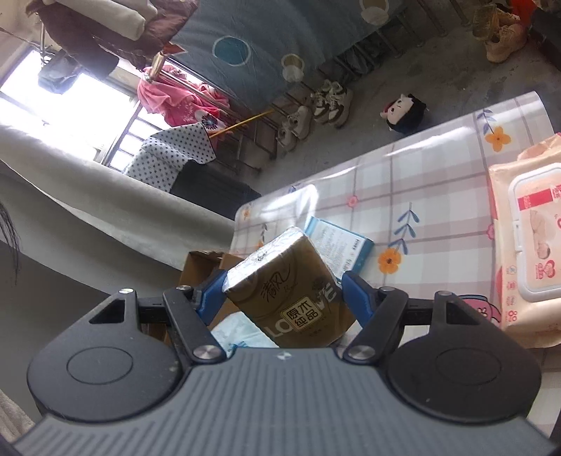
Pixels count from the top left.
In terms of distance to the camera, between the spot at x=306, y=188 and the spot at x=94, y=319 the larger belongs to the spot at x=306, y=188.
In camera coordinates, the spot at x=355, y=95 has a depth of 1.254 metres.
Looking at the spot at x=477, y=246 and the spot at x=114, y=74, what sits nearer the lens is the spot at x=477, y=246.
